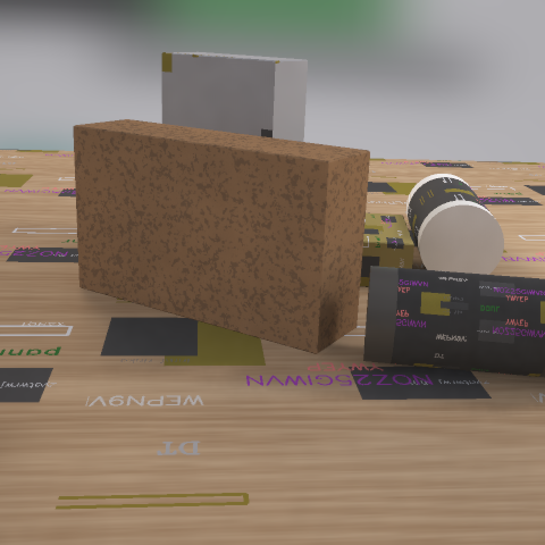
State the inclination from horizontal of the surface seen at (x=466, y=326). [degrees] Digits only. 75
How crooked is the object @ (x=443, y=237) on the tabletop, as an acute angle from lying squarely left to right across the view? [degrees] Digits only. 85
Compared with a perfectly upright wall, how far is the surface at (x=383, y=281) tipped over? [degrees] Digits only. 64
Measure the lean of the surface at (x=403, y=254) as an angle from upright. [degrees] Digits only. 0
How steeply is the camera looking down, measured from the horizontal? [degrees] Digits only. 18
